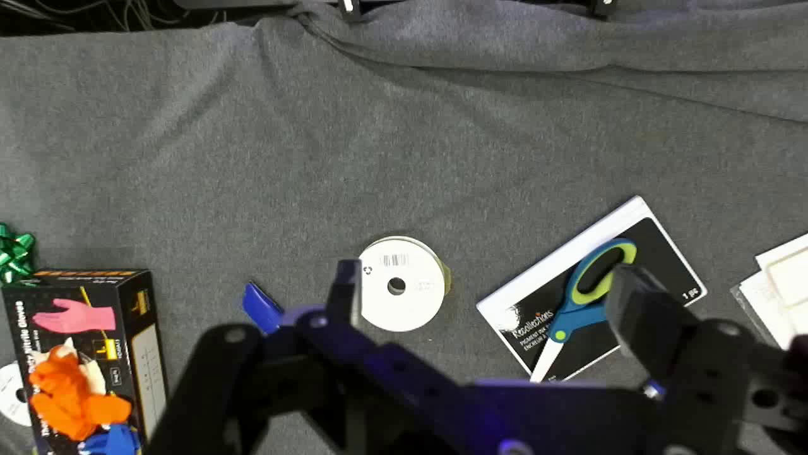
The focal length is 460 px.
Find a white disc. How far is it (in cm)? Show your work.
Pixel: (410, 303)
Opposite edges: (404, 236), (405, 331)
Size in the image = √((405 - 404)² + (331 - 236)²) = 95 px
Actual size ≈ 10.4 cm
Distance from the camera = focal length × actual size / size in the image = 460 × 10.4 / 95 = 50.4 cm
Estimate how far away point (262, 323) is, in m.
0.518
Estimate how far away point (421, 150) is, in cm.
47.0
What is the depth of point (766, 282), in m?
0.459
